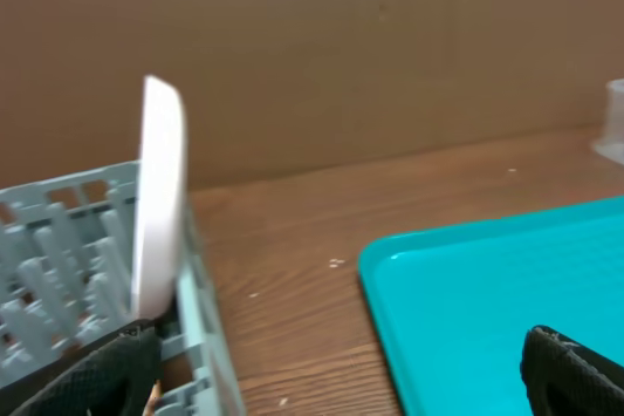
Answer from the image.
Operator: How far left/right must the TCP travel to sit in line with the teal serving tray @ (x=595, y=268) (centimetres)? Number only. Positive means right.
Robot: 24.1
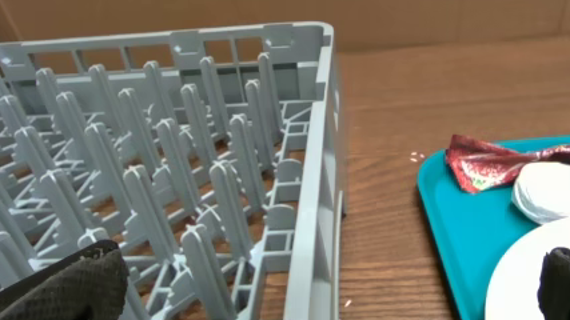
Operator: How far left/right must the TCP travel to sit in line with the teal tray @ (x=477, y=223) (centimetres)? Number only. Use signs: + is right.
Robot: 10.5
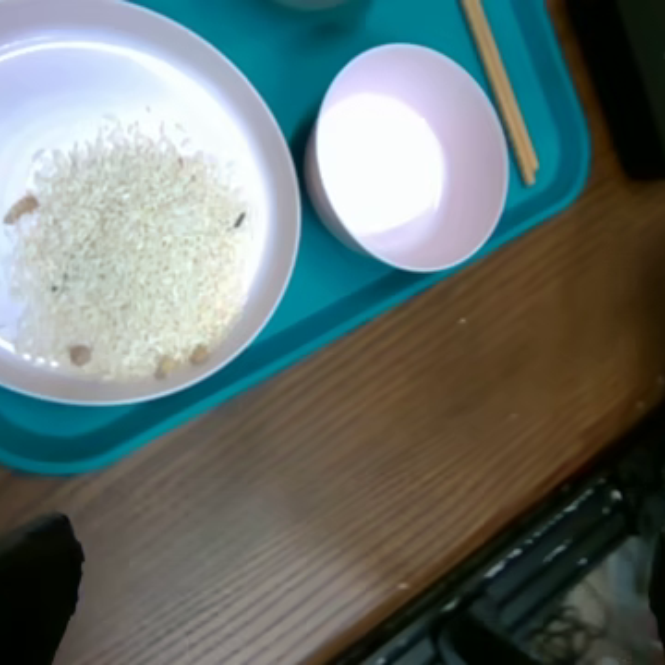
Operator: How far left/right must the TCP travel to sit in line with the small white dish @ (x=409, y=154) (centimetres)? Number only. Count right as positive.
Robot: 2.5
